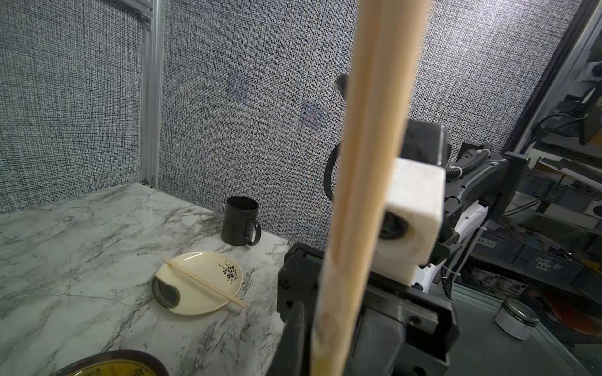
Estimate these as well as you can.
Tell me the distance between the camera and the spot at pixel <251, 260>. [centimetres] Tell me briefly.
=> About 49.0 cm.
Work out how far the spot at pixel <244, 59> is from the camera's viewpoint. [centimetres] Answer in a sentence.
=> It's 58.8 cm away.
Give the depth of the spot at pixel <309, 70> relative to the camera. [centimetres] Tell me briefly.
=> Looks like 56.8 cm.
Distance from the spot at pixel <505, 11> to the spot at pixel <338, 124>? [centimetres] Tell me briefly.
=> approx 42.2 cm
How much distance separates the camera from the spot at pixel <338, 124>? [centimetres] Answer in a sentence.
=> It's 59.1 cm away.
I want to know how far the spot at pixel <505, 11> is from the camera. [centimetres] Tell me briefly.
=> About 46.6 cm.
